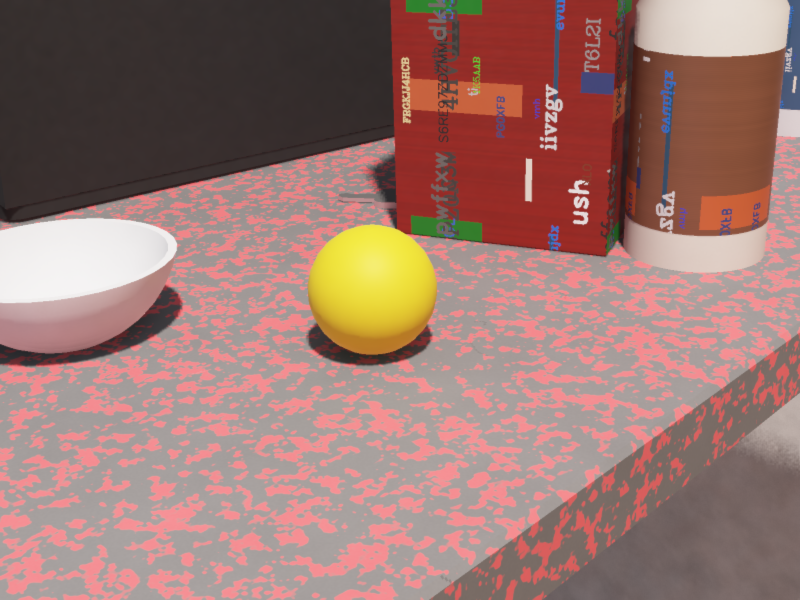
For this image, is the ball at [372, 289] less than 60 centimeters away from the camera? Answer yes or no.
Answer: yes
Does the gap between the lens and pixel [227, 144] exceed 30 centimeters? Answer yes or no.
Answer: yes
How much distance lies between the bowl at [74, 270] and the ball at [372, 289], point to point? (in centimeters)
Answer: roughly 13.6 centimeters
Where along the depth axis is pixel [576, 29], counting from the camera? (in centimeters)
Answer: About 42.7 centimeters from the camera.
Does the camera see the bowl at [74, 270] from a shorter distance than the laptop at [180, 93]? Answer yes or no.
Answer: yes
Report the point-to-point distance between the laptop at [180, 93] and pixel [474, 15]. (in centimeters)
Answer: About 17.0 centimeters apart.
